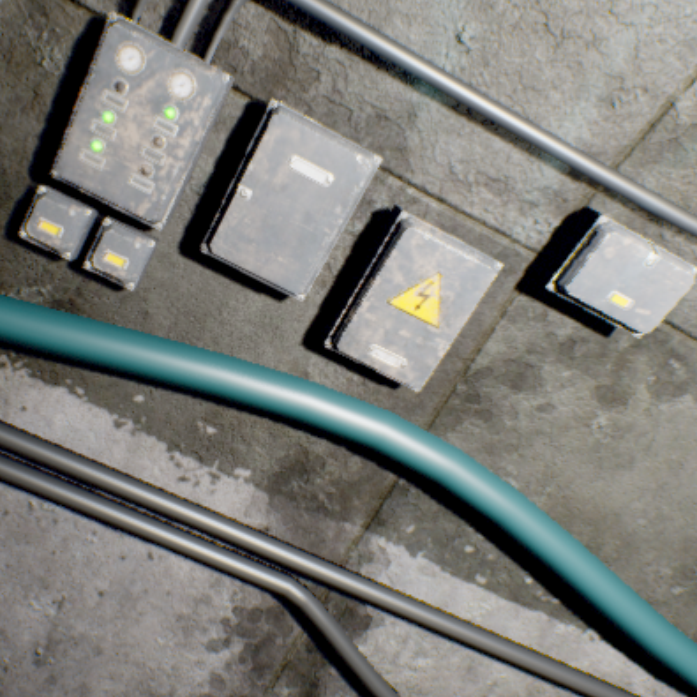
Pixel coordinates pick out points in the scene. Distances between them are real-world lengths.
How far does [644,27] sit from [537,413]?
1018mm

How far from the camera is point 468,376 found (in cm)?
170

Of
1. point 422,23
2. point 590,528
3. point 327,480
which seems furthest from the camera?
point 590,528

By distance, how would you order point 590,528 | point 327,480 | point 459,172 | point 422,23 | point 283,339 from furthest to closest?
point 590,528 > point 327,480 > point 283,339 > point 459,172 > point 422,23

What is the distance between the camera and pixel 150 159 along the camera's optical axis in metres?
1.23

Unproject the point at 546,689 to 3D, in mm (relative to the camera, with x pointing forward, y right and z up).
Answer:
(2093, 640, -1131)

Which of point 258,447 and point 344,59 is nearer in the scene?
point 344,59

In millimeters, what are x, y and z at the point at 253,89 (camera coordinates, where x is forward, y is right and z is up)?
(1326, -237, 639)

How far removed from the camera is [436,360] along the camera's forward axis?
59.5 inches

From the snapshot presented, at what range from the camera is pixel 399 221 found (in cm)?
140

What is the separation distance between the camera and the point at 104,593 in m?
1.73

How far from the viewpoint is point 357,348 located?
147cm

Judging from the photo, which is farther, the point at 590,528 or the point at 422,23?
the point at 590,528

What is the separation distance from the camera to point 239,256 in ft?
4.42

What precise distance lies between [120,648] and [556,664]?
138 cm

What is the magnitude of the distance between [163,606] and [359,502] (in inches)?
27.6

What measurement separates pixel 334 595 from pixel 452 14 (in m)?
1.67

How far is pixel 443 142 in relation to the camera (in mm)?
1418

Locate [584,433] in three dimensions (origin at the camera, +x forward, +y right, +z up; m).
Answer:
(1.81, 0.68, -0.24)

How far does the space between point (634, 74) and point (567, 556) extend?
1.28 metres

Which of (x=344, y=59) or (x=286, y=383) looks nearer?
(x=344, y=59)

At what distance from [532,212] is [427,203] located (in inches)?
10.6

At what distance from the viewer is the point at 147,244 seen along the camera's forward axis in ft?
4.48
